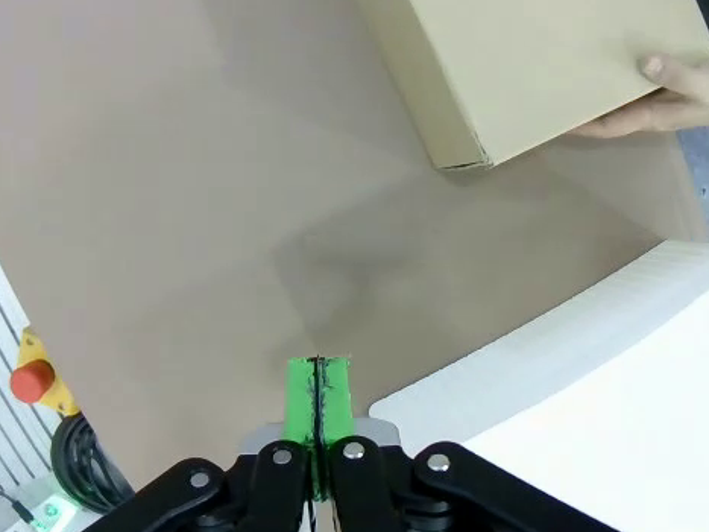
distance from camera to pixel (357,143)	41.7 centimeters
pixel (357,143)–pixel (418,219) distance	7.6 centimeters
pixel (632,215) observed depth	45.4 centimeters
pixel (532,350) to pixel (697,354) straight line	17.5 centimeters
